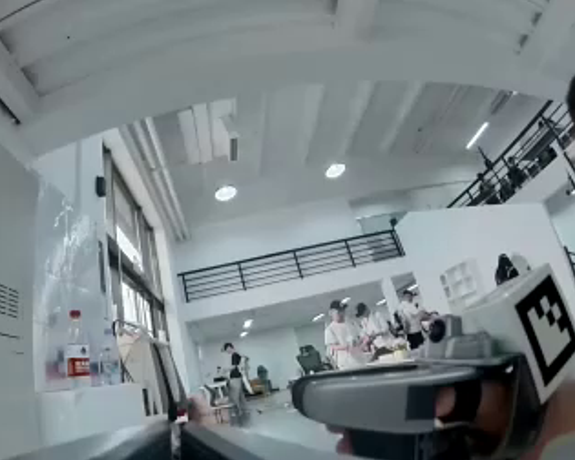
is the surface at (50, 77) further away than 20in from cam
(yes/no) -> yes
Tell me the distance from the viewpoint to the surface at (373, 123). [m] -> around 6.009m
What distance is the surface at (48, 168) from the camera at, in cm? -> around 129.9cm
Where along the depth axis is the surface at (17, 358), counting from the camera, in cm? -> around 30.1cm
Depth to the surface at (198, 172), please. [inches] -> around 211.3in
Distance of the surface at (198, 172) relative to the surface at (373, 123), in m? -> around 3.713m
